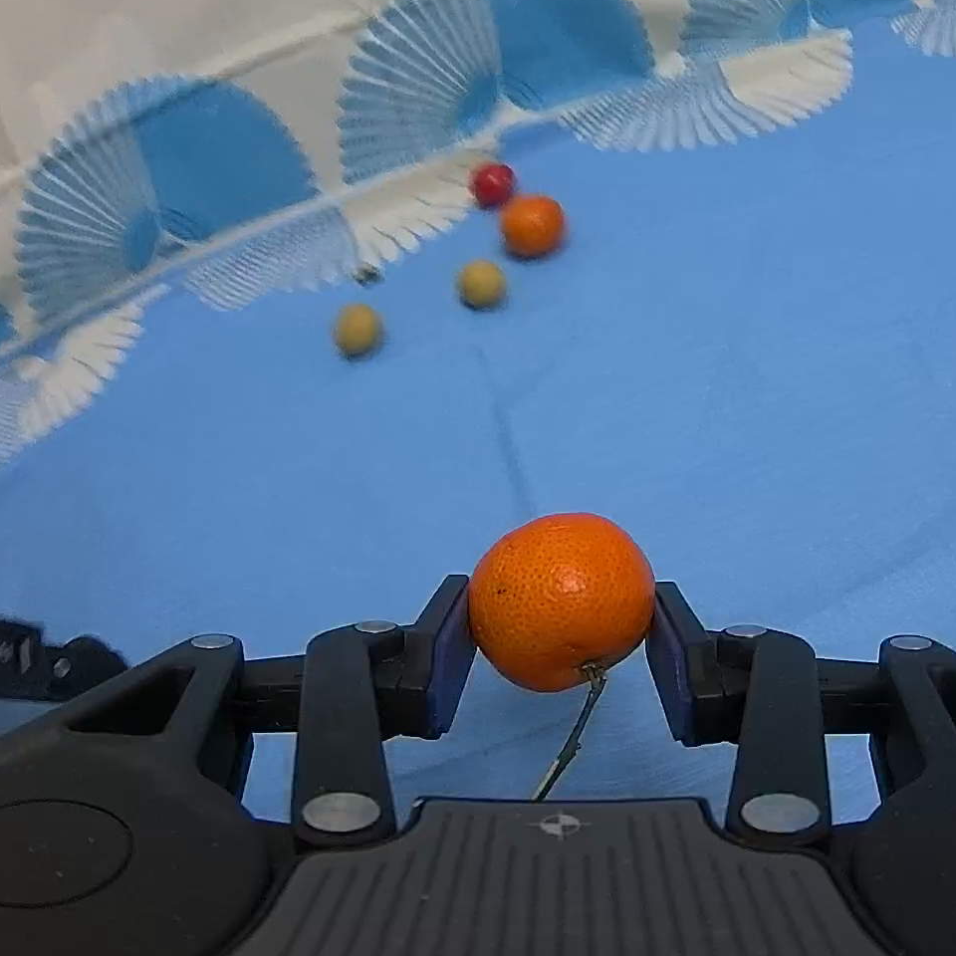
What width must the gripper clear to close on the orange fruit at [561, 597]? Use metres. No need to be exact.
0.03 m.
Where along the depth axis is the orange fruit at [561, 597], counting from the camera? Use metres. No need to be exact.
0.12 m.
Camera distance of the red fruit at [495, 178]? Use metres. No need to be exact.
0.48 m.
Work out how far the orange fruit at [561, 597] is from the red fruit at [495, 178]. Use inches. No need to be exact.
16 in.
